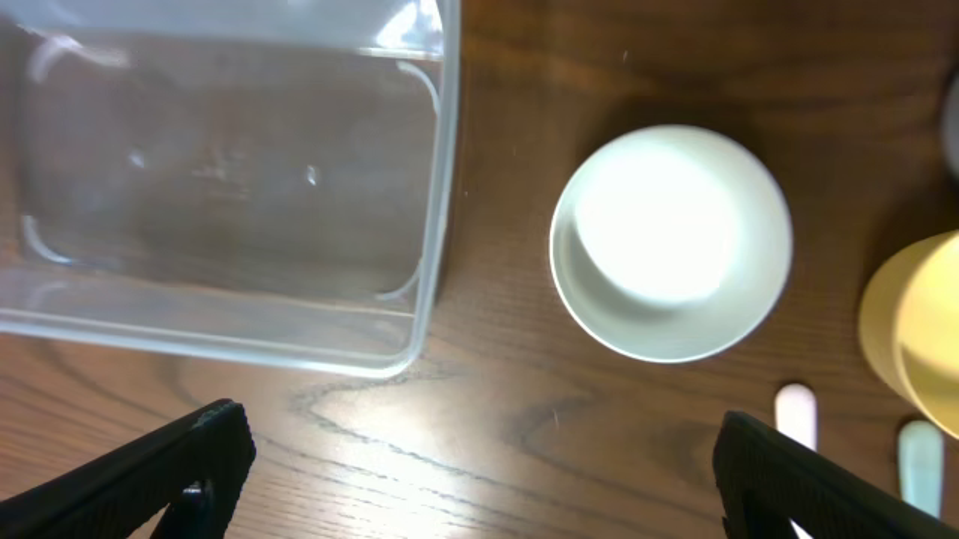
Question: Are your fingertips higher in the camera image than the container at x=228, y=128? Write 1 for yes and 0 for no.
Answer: 0.

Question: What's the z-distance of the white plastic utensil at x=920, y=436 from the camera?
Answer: 278 mm.

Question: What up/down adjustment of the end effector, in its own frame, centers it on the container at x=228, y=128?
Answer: Up 24 mm.

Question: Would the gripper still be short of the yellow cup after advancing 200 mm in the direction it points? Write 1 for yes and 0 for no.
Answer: 0

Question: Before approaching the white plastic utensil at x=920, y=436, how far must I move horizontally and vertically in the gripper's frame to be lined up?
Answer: Right 256 mm, then down 133 mm.

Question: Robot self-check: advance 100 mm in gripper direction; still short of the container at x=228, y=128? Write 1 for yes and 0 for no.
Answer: 1

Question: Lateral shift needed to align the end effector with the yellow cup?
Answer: Right 259 mm.

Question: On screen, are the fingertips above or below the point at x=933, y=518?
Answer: Above.

